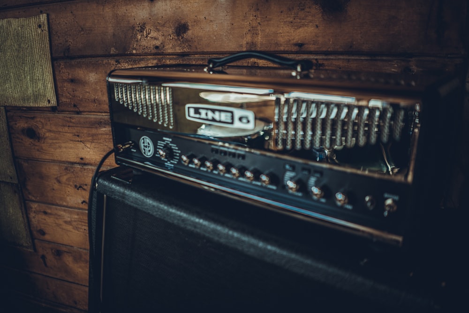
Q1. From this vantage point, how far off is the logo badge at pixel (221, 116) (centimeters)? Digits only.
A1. 75.1

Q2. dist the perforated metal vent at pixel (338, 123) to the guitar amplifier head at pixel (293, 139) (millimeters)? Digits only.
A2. 83

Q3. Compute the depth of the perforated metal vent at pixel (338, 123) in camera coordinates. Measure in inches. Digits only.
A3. 25.9

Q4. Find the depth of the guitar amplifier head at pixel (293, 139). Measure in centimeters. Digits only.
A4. 70.2

